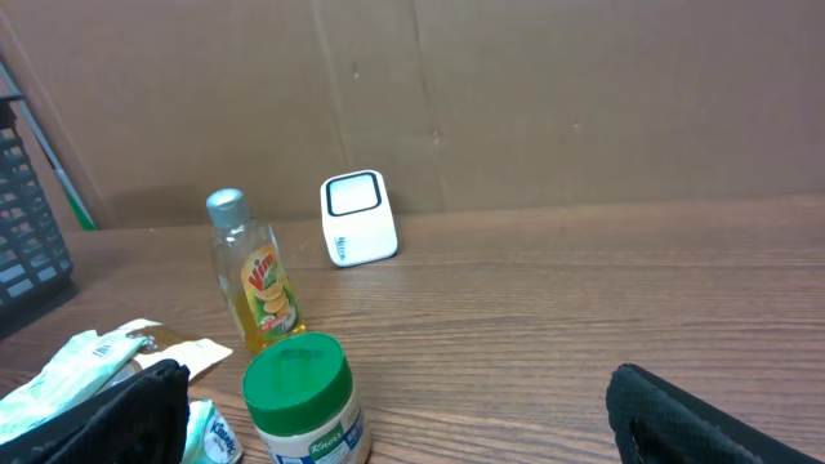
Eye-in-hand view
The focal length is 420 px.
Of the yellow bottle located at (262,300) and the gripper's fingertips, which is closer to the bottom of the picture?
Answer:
The gripper's fingertips
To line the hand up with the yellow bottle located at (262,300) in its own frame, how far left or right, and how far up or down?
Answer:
Left 0.134 m, down 0.143 m
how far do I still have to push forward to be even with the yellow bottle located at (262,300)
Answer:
0.243 m
